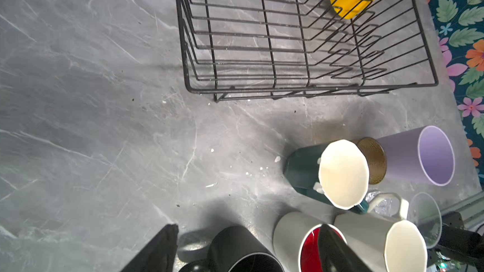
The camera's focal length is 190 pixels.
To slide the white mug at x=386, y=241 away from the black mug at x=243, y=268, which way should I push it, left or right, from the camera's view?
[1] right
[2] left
1
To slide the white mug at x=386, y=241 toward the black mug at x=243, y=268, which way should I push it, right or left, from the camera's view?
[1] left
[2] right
1
